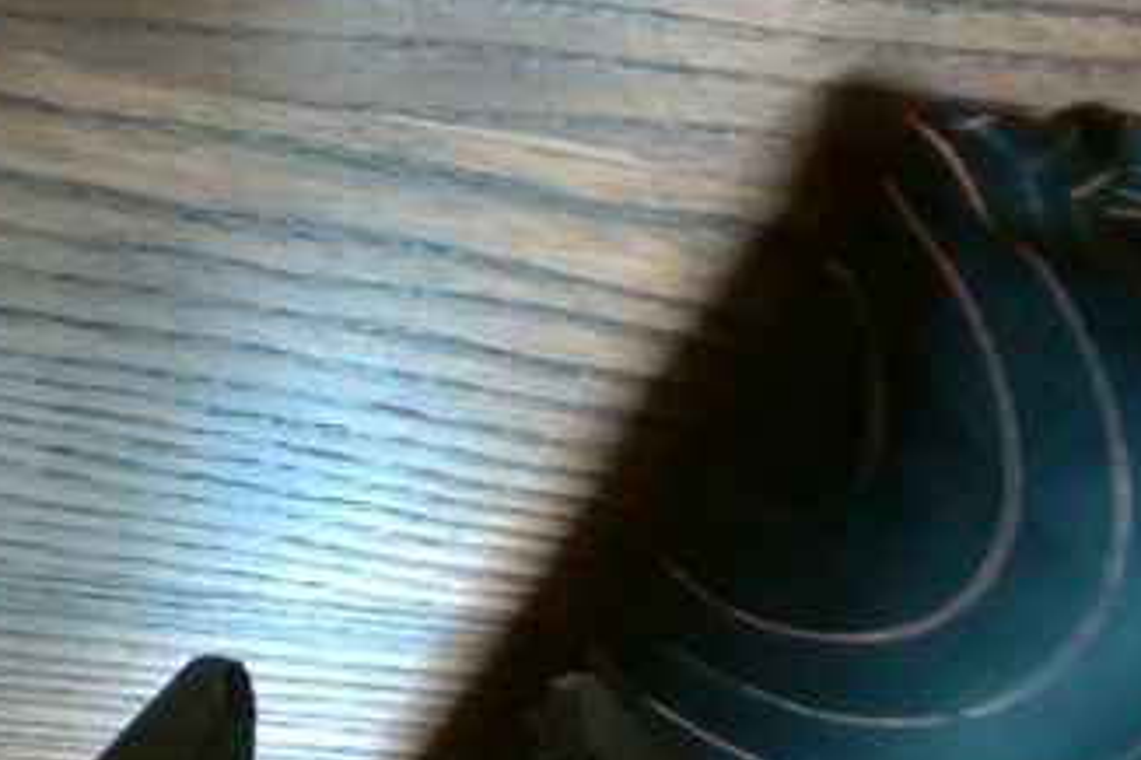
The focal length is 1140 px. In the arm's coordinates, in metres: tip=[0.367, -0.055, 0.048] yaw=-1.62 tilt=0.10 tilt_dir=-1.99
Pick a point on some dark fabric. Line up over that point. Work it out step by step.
Dark fabric: pixel (1055, 632)
Spot straight below the gripper: (356, 371)
Error right in the picture ≈ 0.090 m
Error up in the picture ≈ -0.031 m
Picture right, in the arm's axes = (cos(yaw), sin(yaw)) = (cos(-1.62), sin(-1.62)) = (-0.049, -0.999)
Picture up, in the arm's axes = (-sin(yaw), cos(yaw)) = (0.999, -0.049)
Move = error right × picture right + error up × picture up = 0.090 × (-0.049, -0.999) + (-0.031) × (0.999, -0.049) = (-0.035, -0.088) m
Target = tip + move = (0.367, -0.055) + (-0.035, -0.088) = (0.332, -0.143) m
Distance to move = √((-0.035)² + (-0.088)²) = 0.095 m
Lined up to begin with (within 0.02 m)? 0.095 ≥ 0.02, so no
